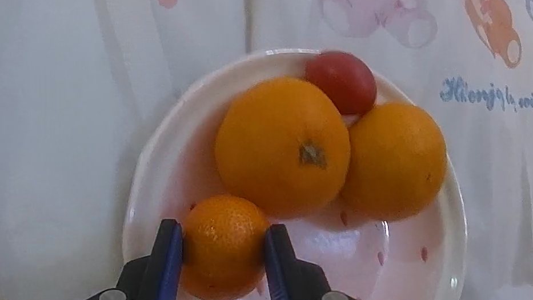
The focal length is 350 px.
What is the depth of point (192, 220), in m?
0.125
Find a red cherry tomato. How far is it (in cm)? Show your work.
Position in the image: (343, 74)
Opposite edges: (316, 54), (372, 107)
Size in the image = √((372 - 316)² + (107 - 54)²) = 77 px
Actual size ≈ 3.8 cm
Depth = focal length · actual size / size in the image = 350 · 3.8 / 77 = 17.3 cm
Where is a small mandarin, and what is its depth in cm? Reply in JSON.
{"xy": [224, 247], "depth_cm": 11.8}
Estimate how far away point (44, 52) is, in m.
0.151
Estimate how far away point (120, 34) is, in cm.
16.6
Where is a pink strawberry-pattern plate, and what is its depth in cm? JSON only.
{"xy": [443, 270], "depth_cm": 17.5}
